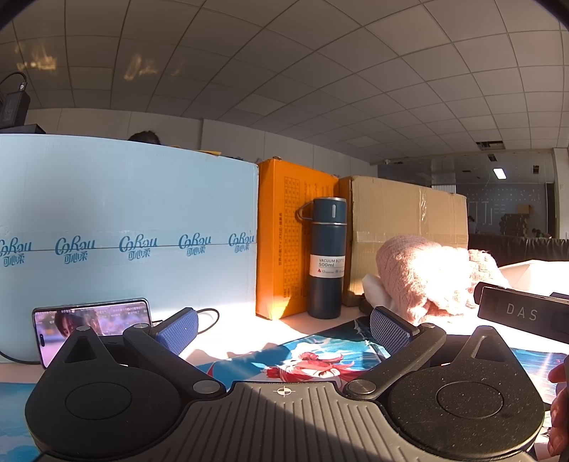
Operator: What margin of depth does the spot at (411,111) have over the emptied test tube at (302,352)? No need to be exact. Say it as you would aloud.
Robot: not found
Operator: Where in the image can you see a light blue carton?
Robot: (125,242)
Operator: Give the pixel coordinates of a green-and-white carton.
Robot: green-and-white carton not visible
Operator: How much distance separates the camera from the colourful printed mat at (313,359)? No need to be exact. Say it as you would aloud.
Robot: thirty-one centimetres
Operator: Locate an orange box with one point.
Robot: (285,242)
